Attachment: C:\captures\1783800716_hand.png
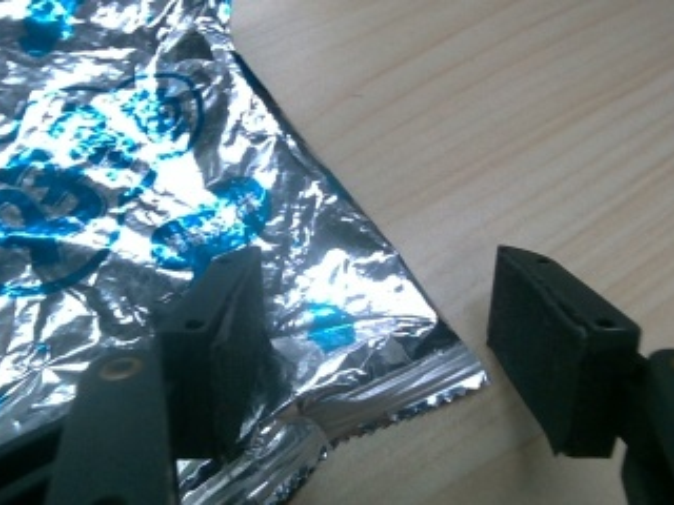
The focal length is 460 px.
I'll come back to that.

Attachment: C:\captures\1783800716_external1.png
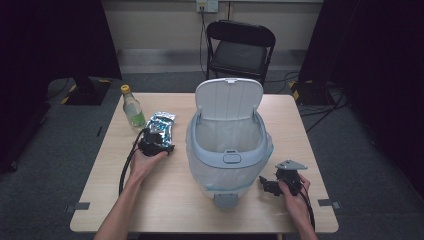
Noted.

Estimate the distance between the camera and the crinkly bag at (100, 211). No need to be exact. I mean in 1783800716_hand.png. 10 centimeters
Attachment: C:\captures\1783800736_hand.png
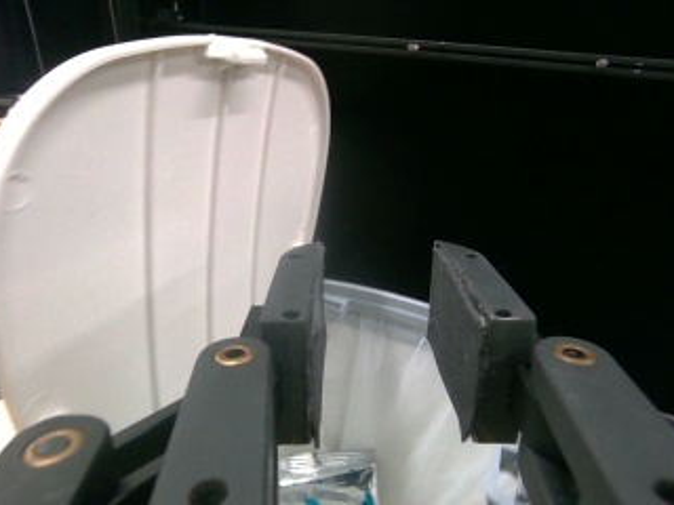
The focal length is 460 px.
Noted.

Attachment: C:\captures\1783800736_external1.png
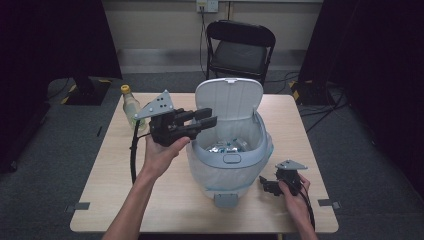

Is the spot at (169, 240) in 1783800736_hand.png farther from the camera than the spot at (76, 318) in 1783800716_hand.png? Yep
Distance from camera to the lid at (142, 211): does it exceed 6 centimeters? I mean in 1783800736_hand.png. Yep
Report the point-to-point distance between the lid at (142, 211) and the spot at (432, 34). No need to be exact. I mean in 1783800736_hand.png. 108 centimeters
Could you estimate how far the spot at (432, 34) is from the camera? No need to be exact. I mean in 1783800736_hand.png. 105 centimeters
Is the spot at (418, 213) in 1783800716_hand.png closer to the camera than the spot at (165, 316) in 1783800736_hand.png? Yep
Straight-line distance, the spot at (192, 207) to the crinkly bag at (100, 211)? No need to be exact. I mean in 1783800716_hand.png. 2 centimeters
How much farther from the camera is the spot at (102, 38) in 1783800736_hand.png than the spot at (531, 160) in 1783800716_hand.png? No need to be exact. 109 centimeters
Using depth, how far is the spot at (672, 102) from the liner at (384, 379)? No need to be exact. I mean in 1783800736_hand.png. 97 centimeters
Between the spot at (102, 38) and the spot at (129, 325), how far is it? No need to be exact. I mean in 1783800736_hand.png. 137 centimeters
